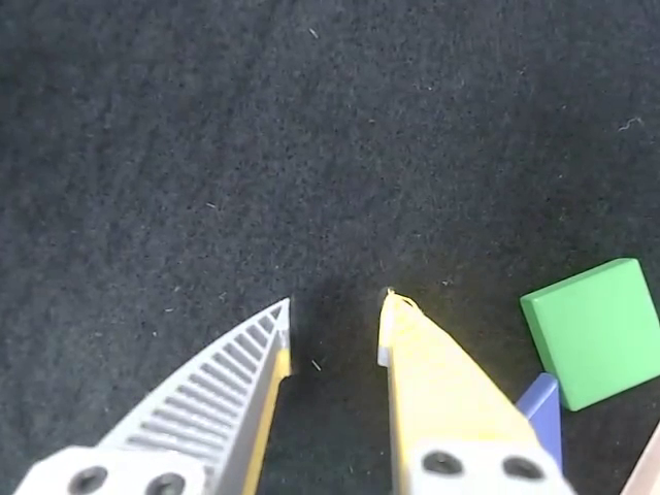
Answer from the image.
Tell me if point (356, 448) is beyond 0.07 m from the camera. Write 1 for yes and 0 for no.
1
